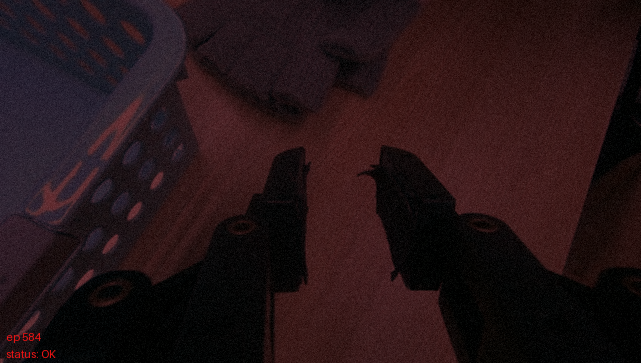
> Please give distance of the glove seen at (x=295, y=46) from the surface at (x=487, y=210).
roughly 0.144 m
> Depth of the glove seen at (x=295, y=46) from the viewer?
roughly 0.193 m
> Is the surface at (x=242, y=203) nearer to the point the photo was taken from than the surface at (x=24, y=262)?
no
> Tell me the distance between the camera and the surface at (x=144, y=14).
roughly 0.093 m
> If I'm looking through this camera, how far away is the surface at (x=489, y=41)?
roughly 0.220 m
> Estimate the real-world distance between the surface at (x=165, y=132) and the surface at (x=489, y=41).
roughly 0.212 m
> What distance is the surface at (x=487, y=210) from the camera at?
roughly 0.180 m
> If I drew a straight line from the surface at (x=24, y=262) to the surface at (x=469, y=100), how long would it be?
roughly 0.215 m
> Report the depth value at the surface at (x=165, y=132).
roughly 0.123 m
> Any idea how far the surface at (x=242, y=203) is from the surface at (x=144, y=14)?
roughly 0.091 m
